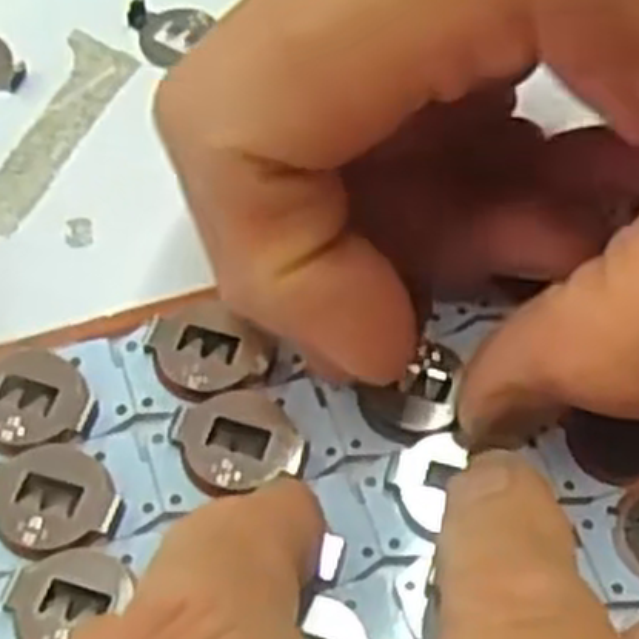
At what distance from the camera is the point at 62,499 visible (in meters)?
0.186

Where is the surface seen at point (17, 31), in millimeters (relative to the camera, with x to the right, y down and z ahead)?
(-60, -58, 244)

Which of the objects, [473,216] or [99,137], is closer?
[473,216]

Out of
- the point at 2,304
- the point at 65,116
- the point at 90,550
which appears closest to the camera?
the point at 90,550

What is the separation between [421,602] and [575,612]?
0.171ft

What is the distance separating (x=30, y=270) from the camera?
21.5cm

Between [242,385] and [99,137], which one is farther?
[99,137]

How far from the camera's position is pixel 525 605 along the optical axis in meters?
0.133

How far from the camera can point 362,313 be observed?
0.174 m

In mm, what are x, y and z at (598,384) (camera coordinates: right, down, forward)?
(40, 9, 168)

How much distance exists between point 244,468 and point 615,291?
0.211 ft

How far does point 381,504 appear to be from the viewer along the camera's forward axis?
189 millimetres

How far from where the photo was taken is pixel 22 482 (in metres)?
0.188

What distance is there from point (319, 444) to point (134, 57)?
0.094 m

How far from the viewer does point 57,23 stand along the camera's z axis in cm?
24.5

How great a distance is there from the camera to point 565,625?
129 millimetres

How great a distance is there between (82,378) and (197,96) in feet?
0.199

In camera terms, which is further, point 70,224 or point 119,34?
point 119,34

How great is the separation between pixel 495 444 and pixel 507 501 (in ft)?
0.092

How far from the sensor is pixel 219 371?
197mm

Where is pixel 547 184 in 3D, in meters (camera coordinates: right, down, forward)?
(0.037, -0.022, 0.189)

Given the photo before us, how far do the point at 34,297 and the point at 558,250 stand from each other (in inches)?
3.58

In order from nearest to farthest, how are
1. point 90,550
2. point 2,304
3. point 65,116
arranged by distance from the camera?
point 90,550 → point 2,304 → point 65,116
